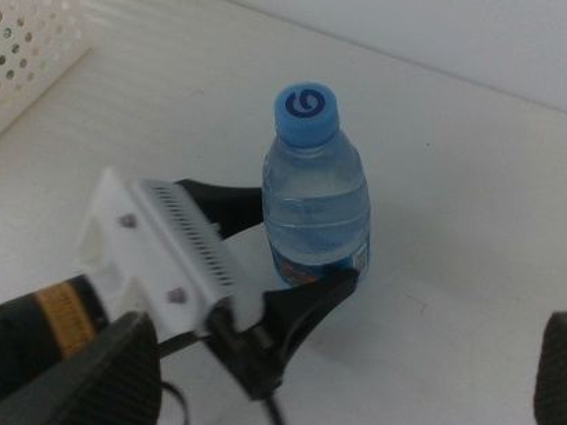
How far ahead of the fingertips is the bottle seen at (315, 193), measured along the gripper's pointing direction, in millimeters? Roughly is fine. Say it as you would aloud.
two hundred one millimetres
